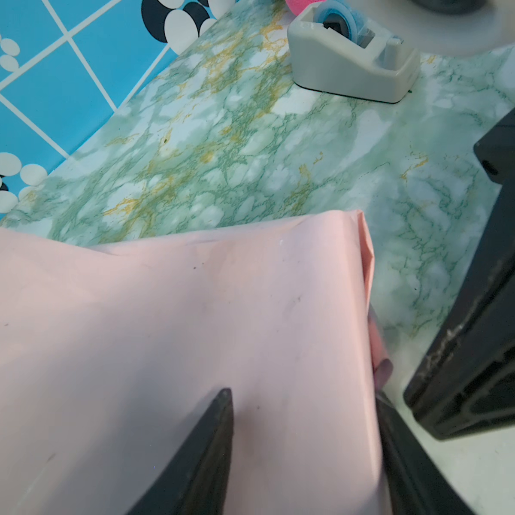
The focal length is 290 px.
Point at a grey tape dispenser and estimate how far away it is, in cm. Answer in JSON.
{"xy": [352, 62], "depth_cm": 24.5}
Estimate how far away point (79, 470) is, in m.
0.091
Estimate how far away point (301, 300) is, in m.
0.099
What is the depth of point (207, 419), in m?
0.078
